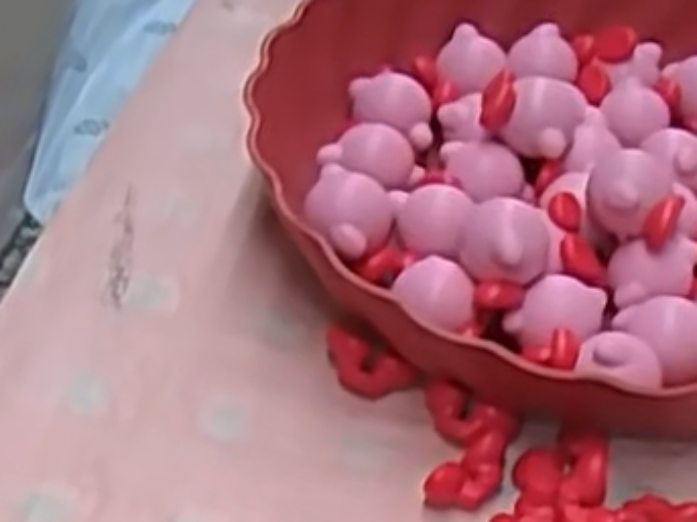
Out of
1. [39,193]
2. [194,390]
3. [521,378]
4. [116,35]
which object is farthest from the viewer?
[116,35]

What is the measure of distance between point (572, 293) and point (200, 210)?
0.444 feet

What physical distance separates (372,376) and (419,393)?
16 mm

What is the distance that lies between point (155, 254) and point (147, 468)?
0.298 feet

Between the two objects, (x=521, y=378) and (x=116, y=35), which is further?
(x=116, y=35)

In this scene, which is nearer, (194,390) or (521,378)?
(521,378)

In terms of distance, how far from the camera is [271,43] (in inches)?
19.04

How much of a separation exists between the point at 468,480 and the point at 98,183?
0.611 ft

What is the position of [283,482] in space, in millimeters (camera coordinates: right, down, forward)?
(-19, 66, 398)

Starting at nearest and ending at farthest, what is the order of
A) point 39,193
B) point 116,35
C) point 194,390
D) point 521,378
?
point 521,378
point 194,390
point 39,193
point 116,35

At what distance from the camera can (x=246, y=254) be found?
463 mm

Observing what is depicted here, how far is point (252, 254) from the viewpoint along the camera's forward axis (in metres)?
0.464

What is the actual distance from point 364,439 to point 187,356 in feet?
0.207

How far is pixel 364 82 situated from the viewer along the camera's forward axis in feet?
1.657

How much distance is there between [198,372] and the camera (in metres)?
0.422

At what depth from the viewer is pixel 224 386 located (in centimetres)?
41.9

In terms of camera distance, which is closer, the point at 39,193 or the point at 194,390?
the point at 194,390

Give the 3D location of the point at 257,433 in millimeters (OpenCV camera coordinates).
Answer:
(-27, 52, 407)

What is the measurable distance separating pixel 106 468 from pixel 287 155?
135 millimetres

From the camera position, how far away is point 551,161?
1.551 ft

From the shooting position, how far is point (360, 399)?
0.420 m

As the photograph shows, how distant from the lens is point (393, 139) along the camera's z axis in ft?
1.591

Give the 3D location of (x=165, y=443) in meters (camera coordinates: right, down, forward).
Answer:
(-0.054, 0.054, 0.401)
